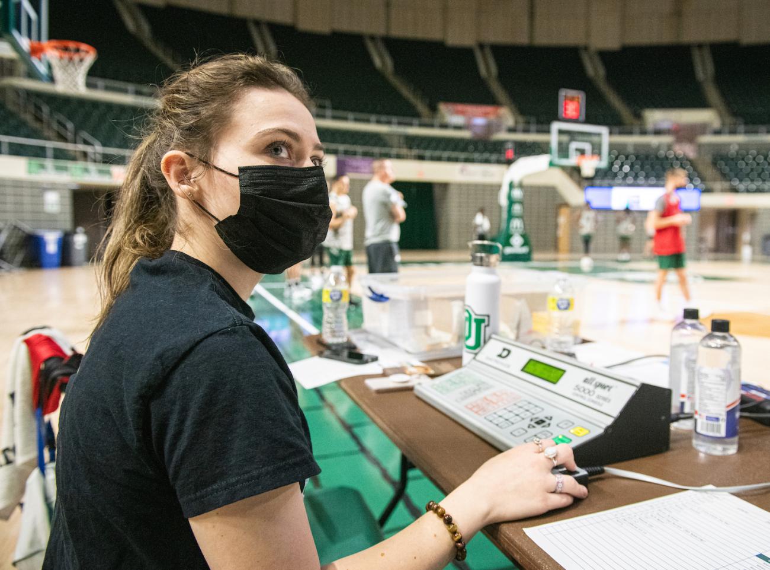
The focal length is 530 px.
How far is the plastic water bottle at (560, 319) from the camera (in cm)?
172.7
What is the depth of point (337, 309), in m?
1.813
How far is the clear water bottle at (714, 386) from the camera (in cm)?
89.8
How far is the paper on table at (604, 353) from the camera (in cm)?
166.0
